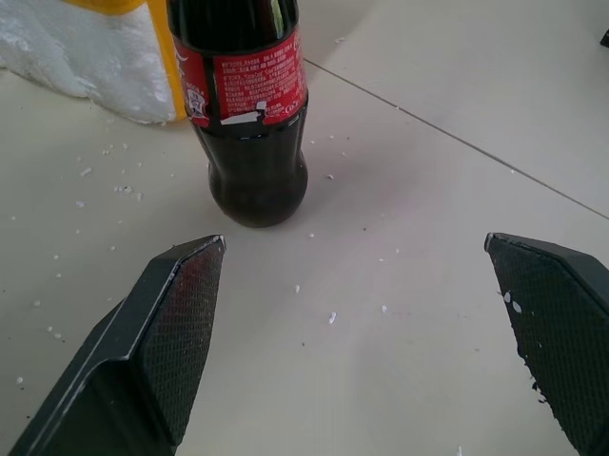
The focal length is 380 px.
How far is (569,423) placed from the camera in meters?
0.068

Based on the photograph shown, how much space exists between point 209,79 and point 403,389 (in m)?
0.167

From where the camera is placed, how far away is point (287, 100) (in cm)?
15.9

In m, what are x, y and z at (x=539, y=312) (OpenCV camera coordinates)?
(0.050, 0.018, 0.078)

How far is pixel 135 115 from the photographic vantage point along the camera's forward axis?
25.7 centimetres

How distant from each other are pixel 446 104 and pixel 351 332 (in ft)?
0.657

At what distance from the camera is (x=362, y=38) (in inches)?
13.25

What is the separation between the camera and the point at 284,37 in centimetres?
14.0

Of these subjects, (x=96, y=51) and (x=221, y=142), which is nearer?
(x=221, y=142)

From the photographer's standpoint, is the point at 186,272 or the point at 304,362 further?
the point at 304,362

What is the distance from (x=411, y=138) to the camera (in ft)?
0.899

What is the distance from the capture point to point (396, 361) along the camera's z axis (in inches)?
7.55

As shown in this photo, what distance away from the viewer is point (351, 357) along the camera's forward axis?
19.4cm

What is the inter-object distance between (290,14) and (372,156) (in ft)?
0.455

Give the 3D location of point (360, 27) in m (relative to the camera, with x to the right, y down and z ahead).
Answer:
(0.056, -0.187, 0.346)

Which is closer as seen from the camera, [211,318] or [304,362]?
[211,318]

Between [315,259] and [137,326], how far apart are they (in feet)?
0.543
